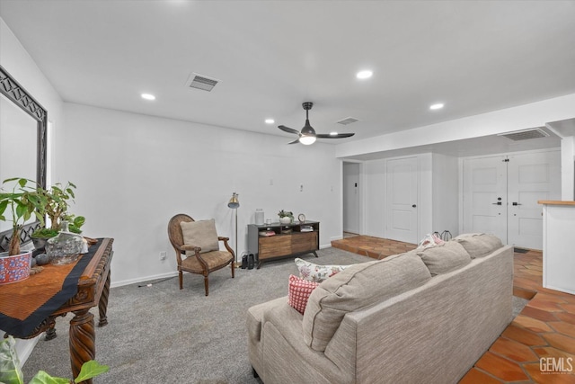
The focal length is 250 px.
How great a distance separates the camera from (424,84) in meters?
2.75

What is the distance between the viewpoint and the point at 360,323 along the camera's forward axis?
40.6 inches

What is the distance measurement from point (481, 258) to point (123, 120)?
456 cm

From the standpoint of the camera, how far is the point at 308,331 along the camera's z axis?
1.24m

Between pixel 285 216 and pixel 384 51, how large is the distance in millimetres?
3306

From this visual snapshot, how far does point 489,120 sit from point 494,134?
225 millimetres

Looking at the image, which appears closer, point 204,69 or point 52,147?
point 204,69

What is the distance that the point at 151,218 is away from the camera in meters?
3.83

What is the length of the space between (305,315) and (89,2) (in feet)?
7.64

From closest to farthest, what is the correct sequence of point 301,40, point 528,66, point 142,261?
point 301,40 → point 528,66 → point 142,261

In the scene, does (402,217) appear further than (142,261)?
Yes

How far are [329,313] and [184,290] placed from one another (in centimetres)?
284

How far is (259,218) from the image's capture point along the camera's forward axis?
4680mm

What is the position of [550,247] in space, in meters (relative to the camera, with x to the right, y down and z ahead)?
(3.26, 0.69, 3.08)

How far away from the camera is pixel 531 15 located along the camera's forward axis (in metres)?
1.71

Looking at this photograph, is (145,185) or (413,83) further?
(145,185)

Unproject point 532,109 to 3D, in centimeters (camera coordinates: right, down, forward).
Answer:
(321, -108, 325)

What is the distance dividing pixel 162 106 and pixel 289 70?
2028 mm

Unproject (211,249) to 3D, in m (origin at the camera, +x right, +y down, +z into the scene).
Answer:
(-1.14, 0.87, 3.74)

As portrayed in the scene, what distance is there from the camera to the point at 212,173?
4.36m

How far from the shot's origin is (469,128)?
3.85m

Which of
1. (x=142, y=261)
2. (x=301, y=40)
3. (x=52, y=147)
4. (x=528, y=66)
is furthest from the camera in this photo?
(x=142, y=261)

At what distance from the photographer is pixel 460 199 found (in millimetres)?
5980
